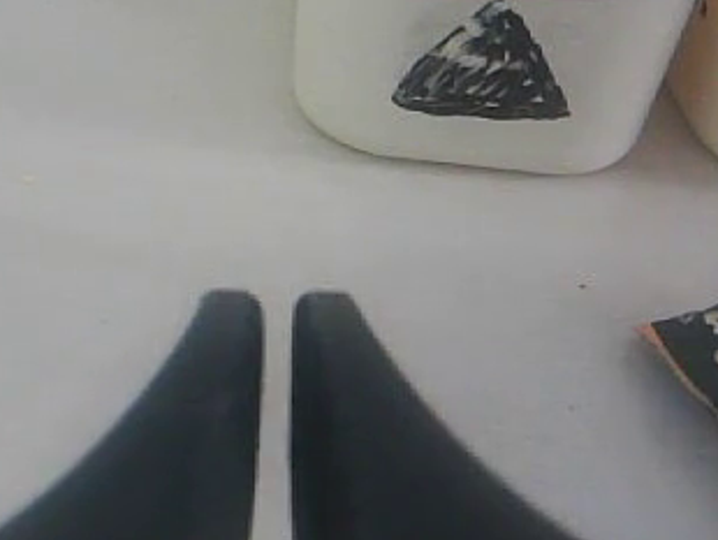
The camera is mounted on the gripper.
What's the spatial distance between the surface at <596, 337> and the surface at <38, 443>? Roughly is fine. about 20 cm
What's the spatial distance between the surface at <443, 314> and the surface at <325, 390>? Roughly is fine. about 33 cm
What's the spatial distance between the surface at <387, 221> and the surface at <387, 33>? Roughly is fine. about 8 cm
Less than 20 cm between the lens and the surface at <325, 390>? yes
